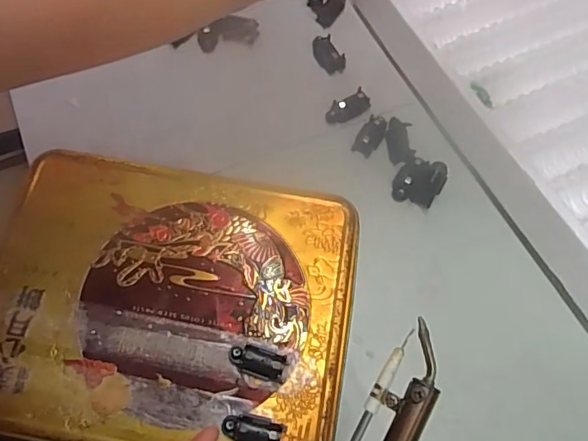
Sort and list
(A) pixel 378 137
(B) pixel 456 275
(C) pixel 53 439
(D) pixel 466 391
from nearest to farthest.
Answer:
1. (C) pixel 53 439
2. (D) pixel 466 391
3. (B) pixel 456 275
4. (A) pixel 378 137

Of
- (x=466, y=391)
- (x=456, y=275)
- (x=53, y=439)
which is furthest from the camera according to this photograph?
(x=456, y=275)

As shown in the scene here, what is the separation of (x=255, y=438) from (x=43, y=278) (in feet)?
0.56

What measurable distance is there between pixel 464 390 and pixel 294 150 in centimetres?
21.0

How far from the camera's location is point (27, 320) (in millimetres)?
307

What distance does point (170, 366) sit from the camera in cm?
30.2

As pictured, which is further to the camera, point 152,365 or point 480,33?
point 480,33

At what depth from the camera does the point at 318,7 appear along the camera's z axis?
44.7cm

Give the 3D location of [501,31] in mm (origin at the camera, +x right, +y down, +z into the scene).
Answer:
(160, -146, 411)

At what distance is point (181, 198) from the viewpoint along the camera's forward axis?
35.1 centimetres

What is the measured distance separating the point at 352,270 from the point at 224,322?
9.2 centimetres

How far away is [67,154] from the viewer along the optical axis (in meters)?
0.36

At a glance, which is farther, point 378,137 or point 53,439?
point 378,137

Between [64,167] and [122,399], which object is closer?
[122,399]

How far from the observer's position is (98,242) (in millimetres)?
333

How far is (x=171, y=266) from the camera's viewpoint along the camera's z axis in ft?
1.08

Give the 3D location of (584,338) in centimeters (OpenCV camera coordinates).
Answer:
(18.7, 7.7, 33.8)

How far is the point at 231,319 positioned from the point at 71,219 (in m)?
0.13

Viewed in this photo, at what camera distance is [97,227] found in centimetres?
33.8

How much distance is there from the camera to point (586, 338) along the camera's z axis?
1.109 feet

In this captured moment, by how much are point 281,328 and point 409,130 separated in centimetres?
18.1

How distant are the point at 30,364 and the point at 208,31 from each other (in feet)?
0.96

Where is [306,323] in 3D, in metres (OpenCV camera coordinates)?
(0.007, 0.066, 0.321)
